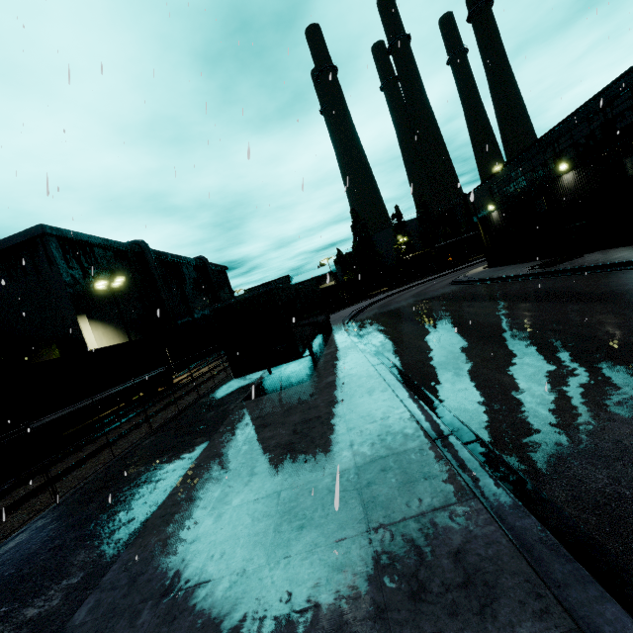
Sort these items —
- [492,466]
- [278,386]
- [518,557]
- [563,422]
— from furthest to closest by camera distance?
[278,386] > [563,422] > [492,466] > [518,557]

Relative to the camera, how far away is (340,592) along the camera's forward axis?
296 cm

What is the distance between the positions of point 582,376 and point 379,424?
12.6 ft

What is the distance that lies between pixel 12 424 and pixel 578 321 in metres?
20.1

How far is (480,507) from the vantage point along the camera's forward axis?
3377 millimetres

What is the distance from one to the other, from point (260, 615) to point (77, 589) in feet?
13.3

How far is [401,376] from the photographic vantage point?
912 centimetres

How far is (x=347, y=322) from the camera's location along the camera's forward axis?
91.7ft

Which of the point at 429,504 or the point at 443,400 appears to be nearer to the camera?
the point at 429,504

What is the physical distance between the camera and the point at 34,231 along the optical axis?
1001 inches

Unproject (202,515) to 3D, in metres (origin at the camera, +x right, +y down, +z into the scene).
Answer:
(-1.82, 3.18, 5.05)

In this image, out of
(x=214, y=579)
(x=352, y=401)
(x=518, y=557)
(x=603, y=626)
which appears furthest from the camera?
(x=352, y=401)

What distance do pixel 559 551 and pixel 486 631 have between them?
0.93m

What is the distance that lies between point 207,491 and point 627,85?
23.1 meters

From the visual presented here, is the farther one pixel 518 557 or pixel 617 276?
pixel 617 276

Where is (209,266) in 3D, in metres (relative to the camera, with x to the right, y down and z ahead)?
(-18.51, -8.62, 54.59)

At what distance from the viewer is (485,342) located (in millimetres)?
9789

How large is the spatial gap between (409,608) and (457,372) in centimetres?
630

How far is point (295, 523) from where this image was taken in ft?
13.5

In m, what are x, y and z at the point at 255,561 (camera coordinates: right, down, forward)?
(-0.71, 2.87, 3.71)

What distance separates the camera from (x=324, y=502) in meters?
4.34

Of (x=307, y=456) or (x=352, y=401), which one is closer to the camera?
(x=307, y=456)

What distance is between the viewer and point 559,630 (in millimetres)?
2152
